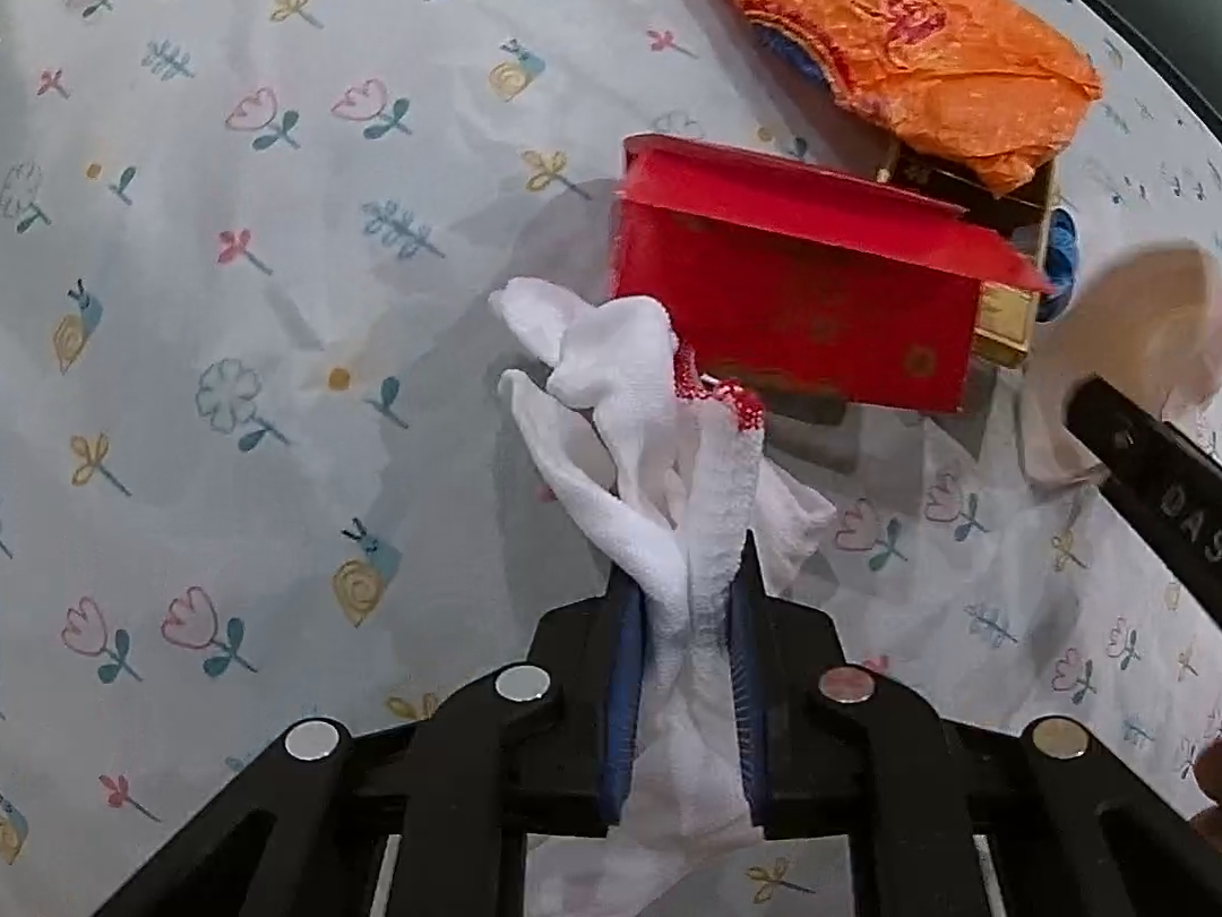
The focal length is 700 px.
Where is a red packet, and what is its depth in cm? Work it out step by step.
Location: (810, 280)
Edge pixels: (791, 390), (846, 175)
Span in the image = √((846 - 791)² + (390 - 175)²) = 222 px
Real span ≈ 5.2 cm
Depth = focal length × real span / span in the image = 700 × 5.2 / 222 = 16.4 cm
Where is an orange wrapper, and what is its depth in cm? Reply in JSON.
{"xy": [911, 39], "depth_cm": 19.4}
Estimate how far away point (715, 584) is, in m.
0.11
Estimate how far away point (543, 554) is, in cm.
15.0
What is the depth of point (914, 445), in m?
0.19
